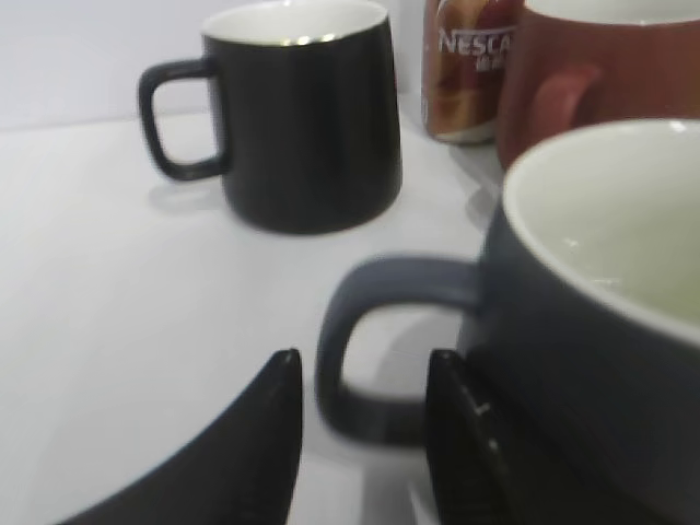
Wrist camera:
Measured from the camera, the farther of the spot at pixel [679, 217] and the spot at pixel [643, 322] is the spot at pixel [679, 217].
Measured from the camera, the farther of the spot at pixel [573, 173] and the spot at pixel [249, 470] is the spot at pixel [573, 173].
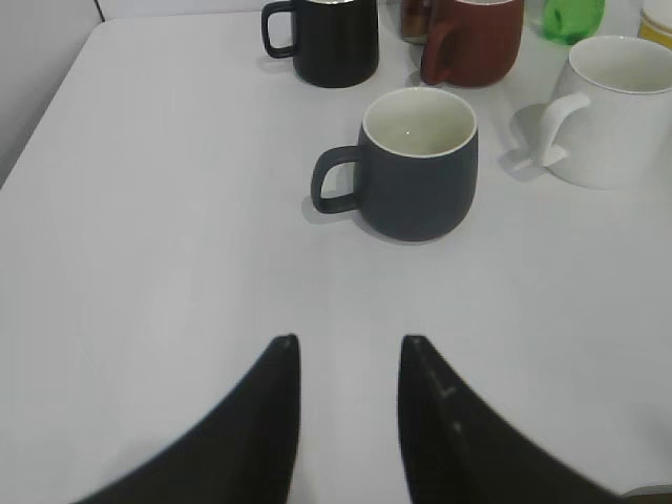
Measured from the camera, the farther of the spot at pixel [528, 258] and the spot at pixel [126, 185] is the spot at pixel [126, 185].
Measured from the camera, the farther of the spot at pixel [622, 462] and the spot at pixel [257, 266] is the spot at pixel [257, 266].
